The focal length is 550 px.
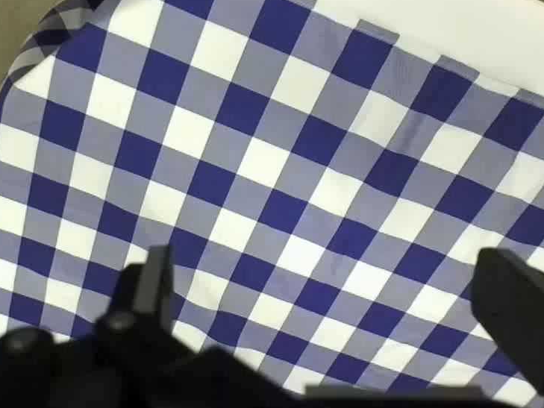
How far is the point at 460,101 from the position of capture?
0.525 meters

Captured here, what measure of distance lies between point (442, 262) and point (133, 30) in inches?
15.81

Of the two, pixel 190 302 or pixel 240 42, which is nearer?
pixel 240 42

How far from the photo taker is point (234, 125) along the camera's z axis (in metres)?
0.539

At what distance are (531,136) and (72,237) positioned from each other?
487mm

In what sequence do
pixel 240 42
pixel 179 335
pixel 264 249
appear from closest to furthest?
pixel 240 42 < pixel 264 249 < pixel 179 335

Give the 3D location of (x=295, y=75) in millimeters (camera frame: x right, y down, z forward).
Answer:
(21, -119, 514)

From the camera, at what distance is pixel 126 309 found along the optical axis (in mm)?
124

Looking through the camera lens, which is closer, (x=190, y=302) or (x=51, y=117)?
(x=51, y=117)

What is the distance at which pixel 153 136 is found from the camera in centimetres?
54.6

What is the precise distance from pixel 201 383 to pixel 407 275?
0.561 metres

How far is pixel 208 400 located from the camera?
8.6 centimetres

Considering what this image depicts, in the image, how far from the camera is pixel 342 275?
627mm

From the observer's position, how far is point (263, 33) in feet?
1.624

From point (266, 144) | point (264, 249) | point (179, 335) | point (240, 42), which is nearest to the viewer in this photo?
point (240, 42)

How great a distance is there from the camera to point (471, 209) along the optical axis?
0.583 m

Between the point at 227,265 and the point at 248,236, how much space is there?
0.154ft

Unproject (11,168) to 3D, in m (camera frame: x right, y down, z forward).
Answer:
(-0.281, -0.038, 0.567)

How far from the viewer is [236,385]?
0.090 m

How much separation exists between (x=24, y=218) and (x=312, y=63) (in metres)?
0.360

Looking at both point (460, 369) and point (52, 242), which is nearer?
point (52, 242)

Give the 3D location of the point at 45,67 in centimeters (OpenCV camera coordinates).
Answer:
(-21.9, -13.2, 51.2)

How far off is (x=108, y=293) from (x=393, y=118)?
1.257 feet
